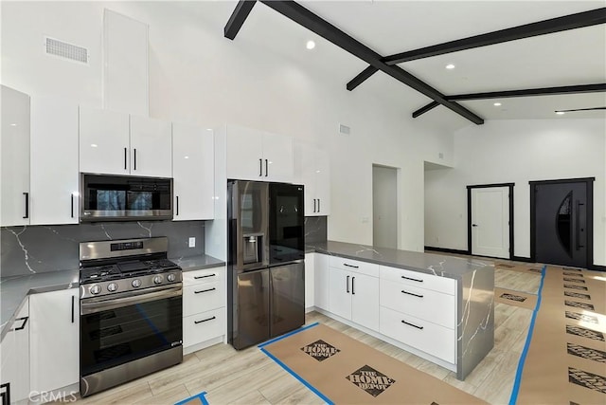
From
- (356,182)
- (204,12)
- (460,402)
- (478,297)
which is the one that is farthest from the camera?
(356,182)

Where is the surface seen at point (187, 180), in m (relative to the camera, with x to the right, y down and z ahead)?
(-1.22, -0.23, 2.97)

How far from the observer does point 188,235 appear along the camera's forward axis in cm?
330

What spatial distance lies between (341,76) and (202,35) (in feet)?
8.04

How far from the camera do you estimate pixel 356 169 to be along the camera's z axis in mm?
5465

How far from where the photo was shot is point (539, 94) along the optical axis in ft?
17.4

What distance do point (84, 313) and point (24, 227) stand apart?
98 cm

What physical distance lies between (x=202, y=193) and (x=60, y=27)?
1.96 m

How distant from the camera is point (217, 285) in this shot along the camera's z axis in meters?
2.93

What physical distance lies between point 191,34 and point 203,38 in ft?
0.46

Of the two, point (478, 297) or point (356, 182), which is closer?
point (478, 297)

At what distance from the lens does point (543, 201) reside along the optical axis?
7.17 metres

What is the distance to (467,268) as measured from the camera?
2.57 meters

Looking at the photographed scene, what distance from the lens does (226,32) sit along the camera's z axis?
3596 millimetres

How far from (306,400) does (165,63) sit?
3628 millimetres

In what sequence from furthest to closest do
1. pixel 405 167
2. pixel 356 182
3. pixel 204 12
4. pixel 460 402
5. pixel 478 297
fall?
pixel 405 167 → pixel 356 182 → pixel 204 12 → pixel 478 297 → pixel 460 402

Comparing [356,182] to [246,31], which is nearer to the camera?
[246,31]

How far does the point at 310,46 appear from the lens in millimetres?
4145

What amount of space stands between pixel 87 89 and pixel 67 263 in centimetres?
166

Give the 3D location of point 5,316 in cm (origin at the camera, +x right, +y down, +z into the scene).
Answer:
(-167, 64, 158)

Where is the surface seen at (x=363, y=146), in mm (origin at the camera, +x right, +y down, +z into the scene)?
(1198, -1113, 5617)

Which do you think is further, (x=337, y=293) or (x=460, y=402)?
(x=337, y=293)

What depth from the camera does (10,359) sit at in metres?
1.66
